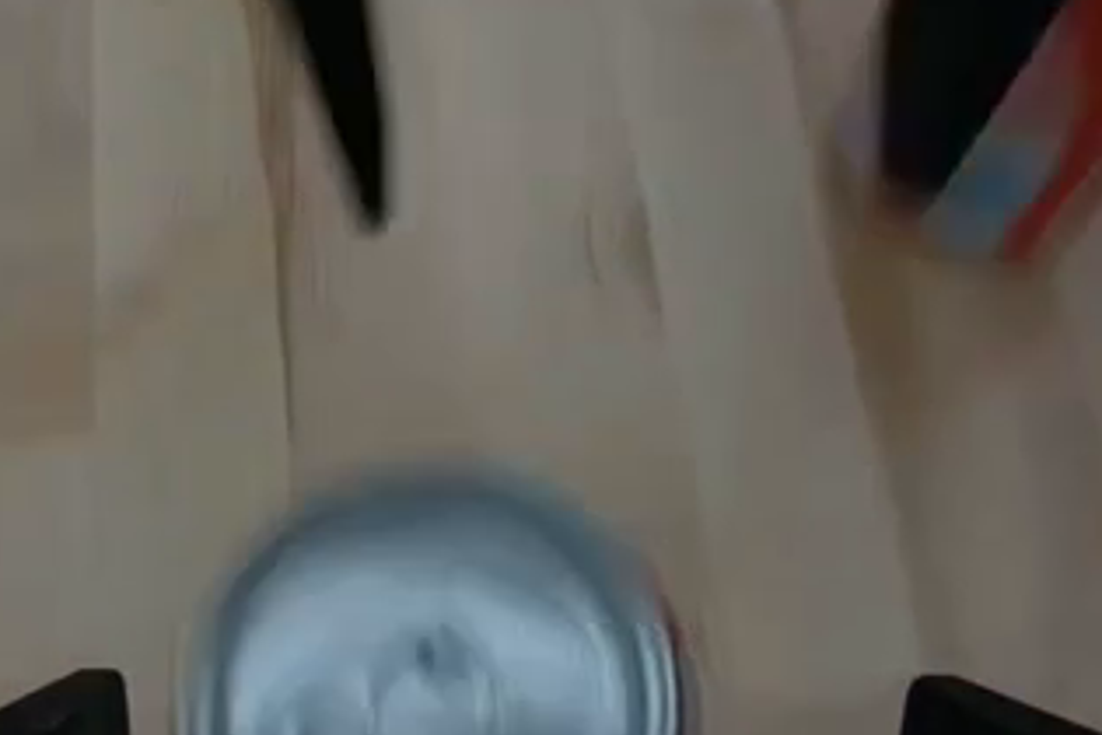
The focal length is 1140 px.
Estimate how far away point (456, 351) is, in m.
0.273
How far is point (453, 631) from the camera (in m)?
0.123
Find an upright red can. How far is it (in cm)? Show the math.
Position in the image: (435, 729)
Edges: (180, 729), (683, 729)
Span in pixels = 683 - 180 = 503 px
Physical span ≈ 5.6 cm
Depth = focal length × physical span / span in pixels = 1140 × 5.6 / 503 = 12.7 cm
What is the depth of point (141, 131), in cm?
30.0
